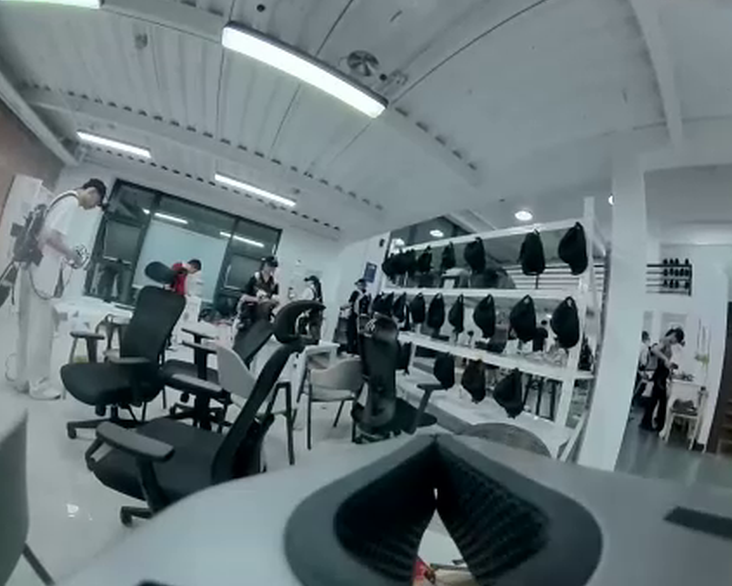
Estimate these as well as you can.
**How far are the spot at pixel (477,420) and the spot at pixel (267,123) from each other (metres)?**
3.41 meters

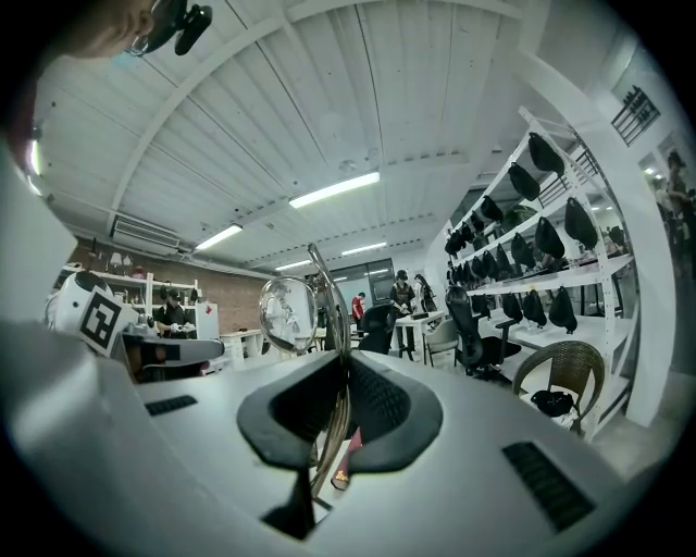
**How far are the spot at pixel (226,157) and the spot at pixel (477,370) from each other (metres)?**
3.75 meters

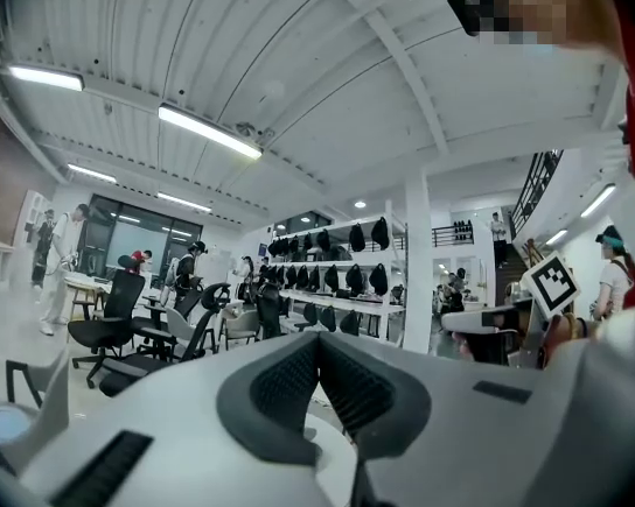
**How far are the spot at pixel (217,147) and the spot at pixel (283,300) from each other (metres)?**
2.38 meters

